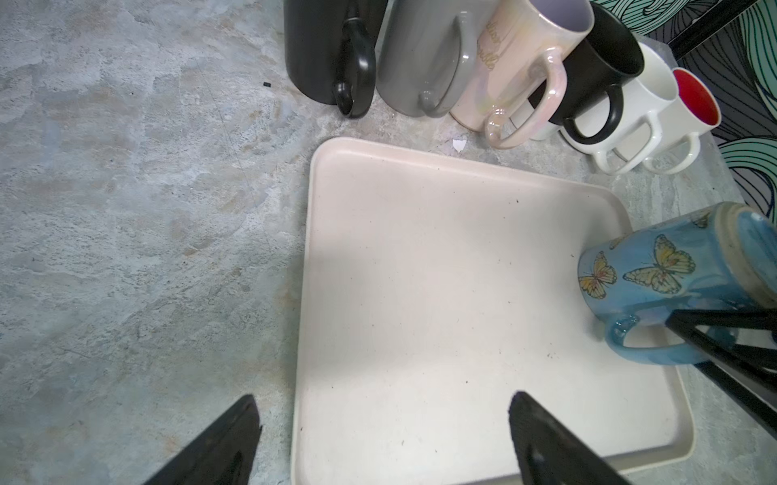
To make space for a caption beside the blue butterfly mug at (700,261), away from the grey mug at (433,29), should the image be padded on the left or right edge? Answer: right
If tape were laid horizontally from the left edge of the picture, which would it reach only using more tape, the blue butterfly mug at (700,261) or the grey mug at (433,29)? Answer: the blue butterfly mug
